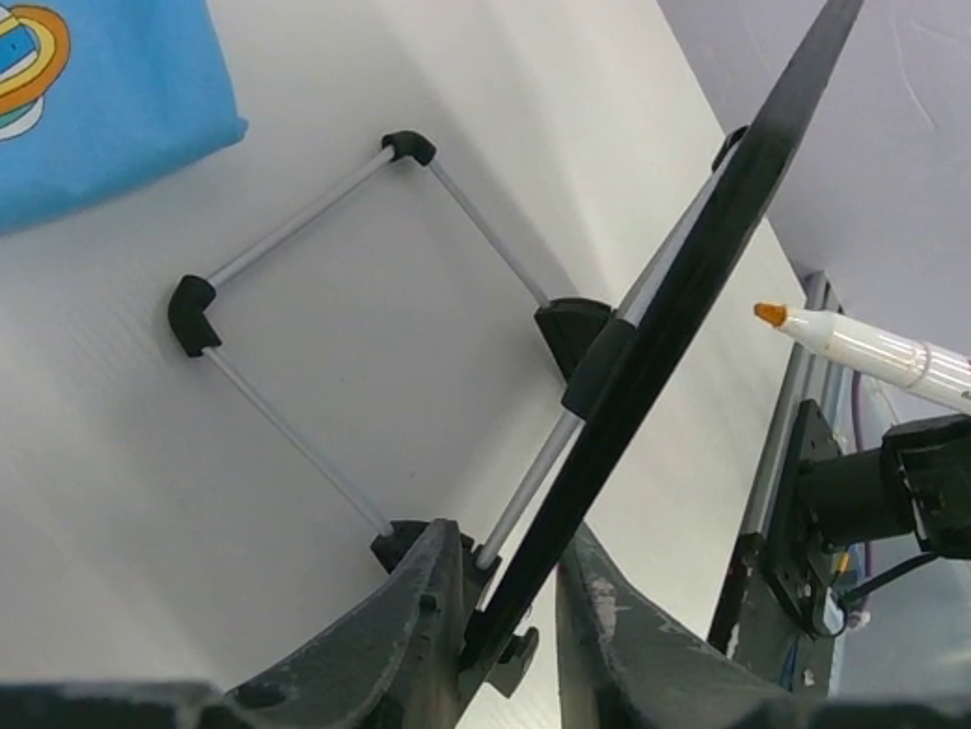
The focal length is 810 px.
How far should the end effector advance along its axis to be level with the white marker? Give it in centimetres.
approx. 1.7 centimeters
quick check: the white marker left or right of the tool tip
right
